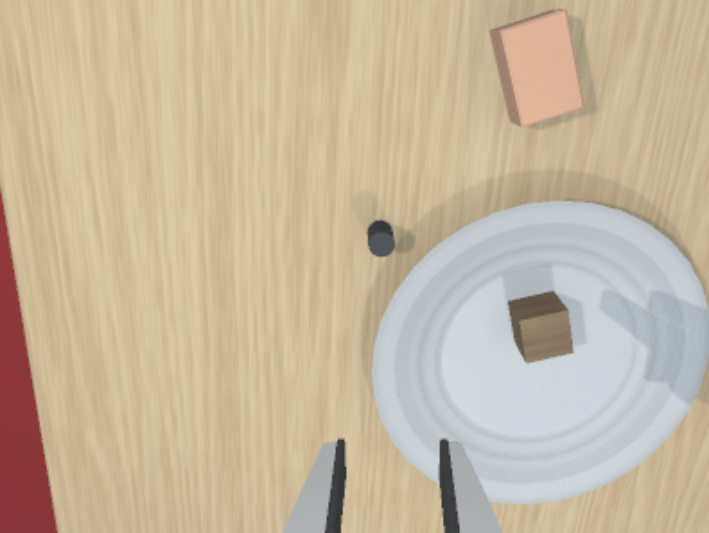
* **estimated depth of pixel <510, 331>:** 45.3 cm
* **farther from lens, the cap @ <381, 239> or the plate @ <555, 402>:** the plate
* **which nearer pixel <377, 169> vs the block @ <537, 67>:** the block @ <537, 67>
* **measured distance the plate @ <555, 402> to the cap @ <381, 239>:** 20.0 cm
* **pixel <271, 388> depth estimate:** 47.3 cm
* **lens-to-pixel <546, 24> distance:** 35.3 cm
